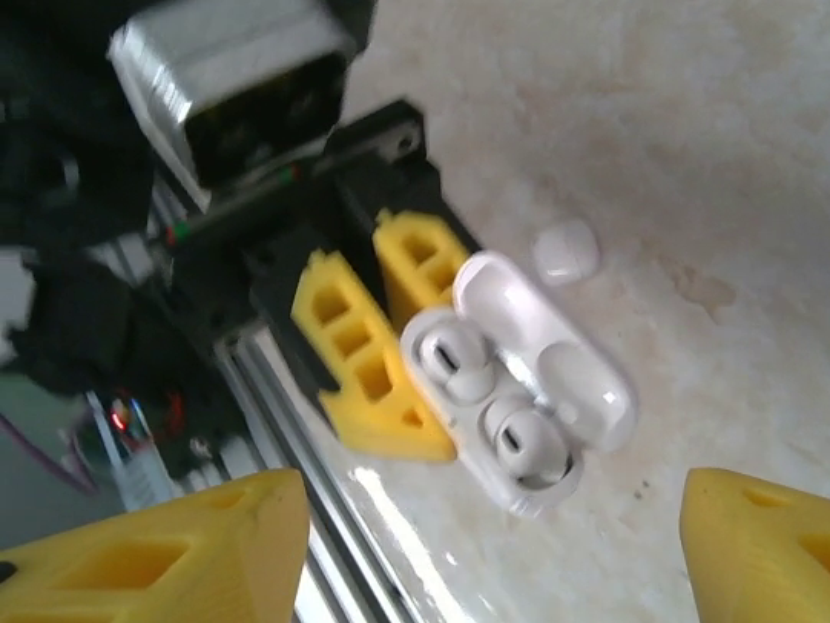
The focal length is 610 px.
Tapping the lid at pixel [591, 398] on its right edge sends it which way, toward the centre or away from the centre of the image?
(1) away from the centre
(2) toward the centre

2

For a close-range photo scan at the same distance, which of the white earbud at pixel [454, 356] or the charging case at pixel [546, 362] would take more shots to cover completely?
(1) the white earbud
(2) the charging case

2

Scanned at equal distance, which of the white earbud at pixel [454, 356] or the charging case at pixel [546, 362] would fill more pixels of a time-of-flight sensor's image?
(1) the white earbud
(2) the charging case

2

If a grasp were aimed at the exact centre of this view, on which side of the gripper would the lid be, right or left?
(1) right
(2) left

1

If one arm comes in from the left edge of the photo and another from the right, which arm is nearer to the charging case at pixel [546, 362], right or left?
(1) right
(2) left

1

